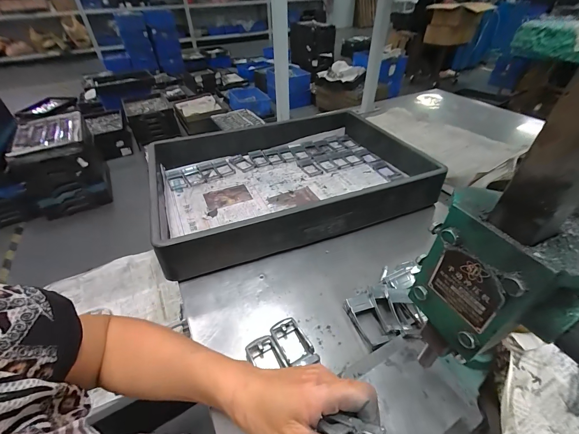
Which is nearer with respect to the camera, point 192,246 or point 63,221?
point 192,246

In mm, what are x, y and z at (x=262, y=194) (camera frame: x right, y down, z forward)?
(-59, -49, 592)

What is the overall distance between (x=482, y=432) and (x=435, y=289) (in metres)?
0.217

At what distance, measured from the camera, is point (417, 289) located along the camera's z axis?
19.5 centimetres

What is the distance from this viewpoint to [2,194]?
145.3cm

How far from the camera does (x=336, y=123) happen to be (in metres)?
0.775

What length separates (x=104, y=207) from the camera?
72.21 inches

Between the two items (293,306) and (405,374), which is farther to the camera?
(293,306)

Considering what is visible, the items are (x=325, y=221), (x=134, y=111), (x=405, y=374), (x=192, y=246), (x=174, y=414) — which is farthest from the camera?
(x=134, y=111)

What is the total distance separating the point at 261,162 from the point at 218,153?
10.7cm

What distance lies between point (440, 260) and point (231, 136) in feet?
1.950

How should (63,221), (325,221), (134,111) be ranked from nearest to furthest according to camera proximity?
(325,221)
(63,221)
(134,111)

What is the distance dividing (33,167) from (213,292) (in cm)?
165.6

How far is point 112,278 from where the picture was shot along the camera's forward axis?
0.677 meters

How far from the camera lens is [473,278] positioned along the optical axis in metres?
0.156

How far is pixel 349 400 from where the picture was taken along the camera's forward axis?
19.7 cm

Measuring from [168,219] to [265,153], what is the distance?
1.015 feet

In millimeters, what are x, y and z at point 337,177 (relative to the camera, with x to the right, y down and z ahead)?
(111, -92, 640)

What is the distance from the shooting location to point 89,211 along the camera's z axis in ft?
5.959

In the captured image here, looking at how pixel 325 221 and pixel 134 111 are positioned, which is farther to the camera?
pixel 134 111

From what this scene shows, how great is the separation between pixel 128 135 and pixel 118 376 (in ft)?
7.527

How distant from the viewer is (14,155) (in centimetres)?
137.9

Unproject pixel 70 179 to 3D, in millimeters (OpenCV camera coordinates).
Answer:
(-1235, -210, 1555)
